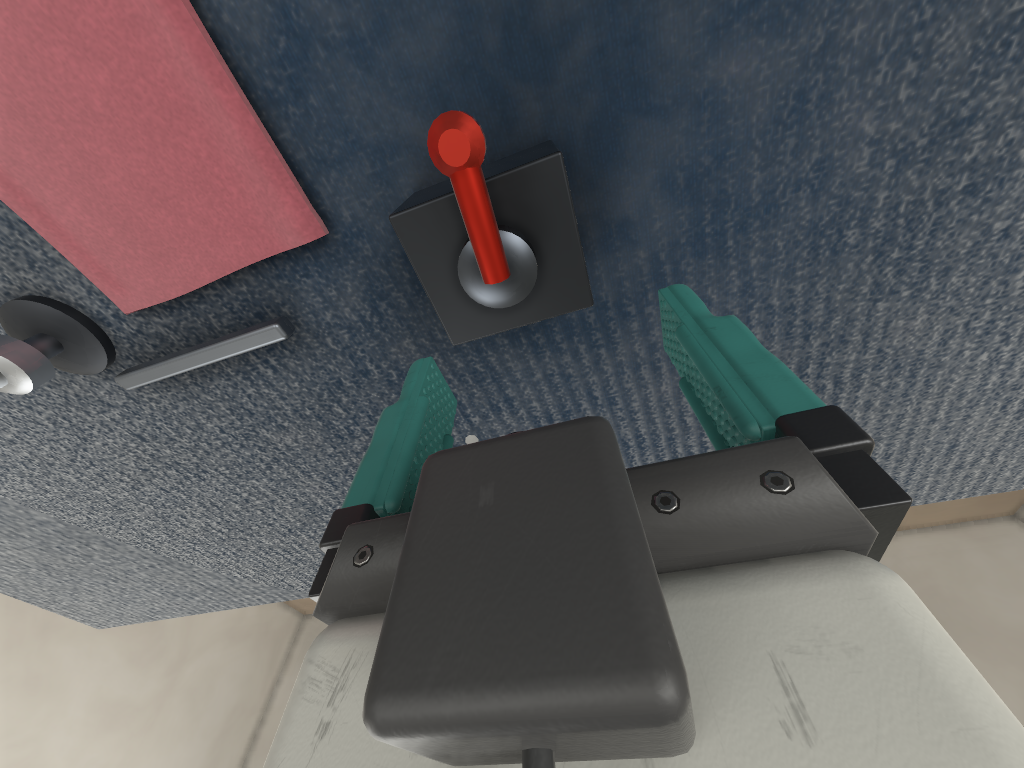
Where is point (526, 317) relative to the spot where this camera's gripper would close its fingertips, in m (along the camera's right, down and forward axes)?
(-0.005, -0.030, 0.084)

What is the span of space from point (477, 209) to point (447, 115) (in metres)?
0.04

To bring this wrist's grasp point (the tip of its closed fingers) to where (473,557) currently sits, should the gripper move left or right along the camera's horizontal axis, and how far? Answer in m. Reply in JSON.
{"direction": "left", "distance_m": 0.019}

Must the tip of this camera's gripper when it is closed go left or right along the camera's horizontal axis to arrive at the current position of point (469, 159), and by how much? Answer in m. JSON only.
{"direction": "left", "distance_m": 0.033}

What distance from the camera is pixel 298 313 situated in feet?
1.03

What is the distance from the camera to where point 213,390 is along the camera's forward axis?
1.202 ft

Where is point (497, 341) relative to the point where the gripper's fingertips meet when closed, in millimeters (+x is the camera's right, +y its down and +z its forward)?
(-28, -24, 171)

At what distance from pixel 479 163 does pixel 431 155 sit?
22 millimetres

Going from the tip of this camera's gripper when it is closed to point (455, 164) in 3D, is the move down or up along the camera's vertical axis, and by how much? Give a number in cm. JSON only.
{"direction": "up", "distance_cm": 8.3}

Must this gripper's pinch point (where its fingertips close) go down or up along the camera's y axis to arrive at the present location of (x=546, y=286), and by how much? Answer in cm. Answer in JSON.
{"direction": "up", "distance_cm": 4.7}

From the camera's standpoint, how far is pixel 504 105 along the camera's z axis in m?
0.23

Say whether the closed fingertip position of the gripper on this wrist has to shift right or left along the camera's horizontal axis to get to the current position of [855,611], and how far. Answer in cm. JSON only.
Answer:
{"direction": "right", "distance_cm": 2.7}

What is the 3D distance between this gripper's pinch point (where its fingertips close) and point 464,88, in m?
0.18

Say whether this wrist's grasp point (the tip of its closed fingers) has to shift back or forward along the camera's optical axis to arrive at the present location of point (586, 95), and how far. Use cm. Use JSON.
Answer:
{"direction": "forward", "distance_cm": 6.5}

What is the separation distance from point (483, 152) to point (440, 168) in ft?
0.07

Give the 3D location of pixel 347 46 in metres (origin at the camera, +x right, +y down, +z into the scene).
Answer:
(-0.094, -0.192, 0.209)

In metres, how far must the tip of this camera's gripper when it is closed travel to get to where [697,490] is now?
0.10

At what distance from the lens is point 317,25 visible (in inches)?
8.02

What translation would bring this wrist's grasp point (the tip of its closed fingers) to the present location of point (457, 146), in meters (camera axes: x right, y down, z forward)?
(-0.038, -0.088, 0.001)

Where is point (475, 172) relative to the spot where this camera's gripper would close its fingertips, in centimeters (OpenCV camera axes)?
(-3.1, -8.3, 1.1)
